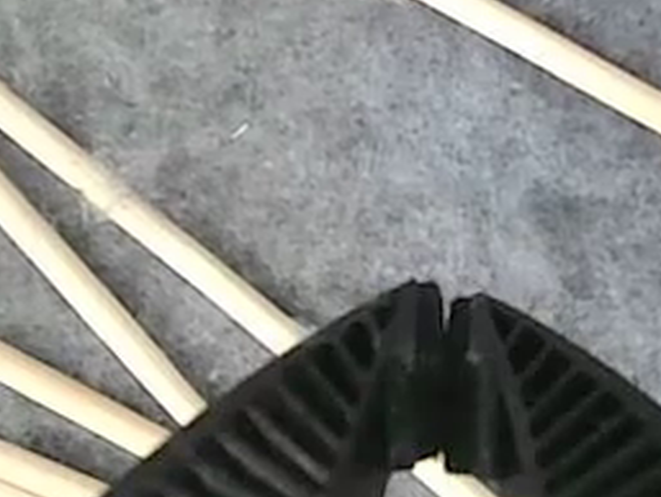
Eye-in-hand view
the spot at pixel x=628, y=428 or the spot at pixel x=186, y=292 farther away - The spot at pixel x=186, y=292.
the chopstick at x=81, y=173 or the spot at pixel x=230, y=436 farther away - The chopstick at x=81, y=173.
depth of the spot at pixel x=253, y=104 - 18.7 centimeters.
est. distance the chopstick at x=81, y=173 to the spot at pixel x=430, y=487 - 7.5 centimeters.
lens-to-spot at pixel x=561, y=253 distance - 17.6 centimeters.
the spot at pixel x=163, y=274 camera range - 19.6 centimeters.
